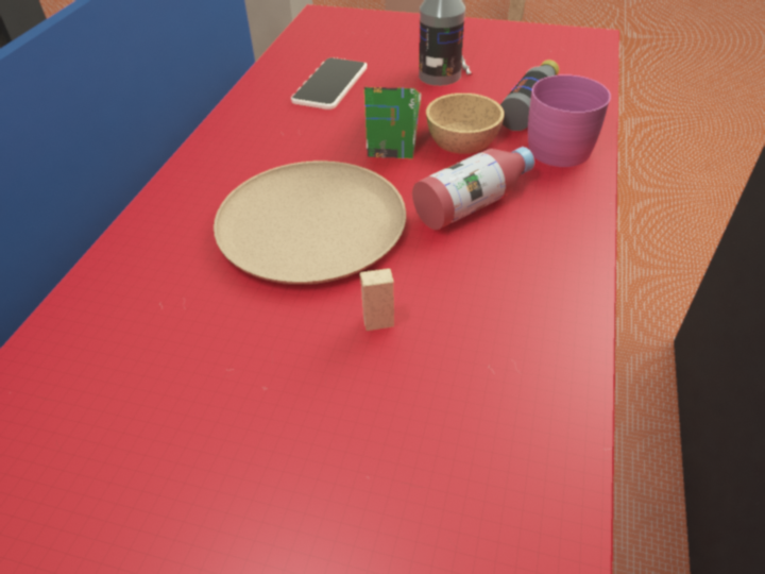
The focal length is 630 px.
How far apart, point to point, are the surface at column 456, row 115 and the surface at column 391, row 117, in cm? 13.5
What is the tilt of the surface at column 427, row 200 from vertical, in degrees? 0
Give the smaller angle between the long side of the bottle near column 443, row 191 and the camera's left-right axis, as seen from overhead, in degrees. 36
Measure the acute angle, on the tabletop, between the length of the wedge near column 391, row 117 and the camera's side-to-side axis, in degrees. 84
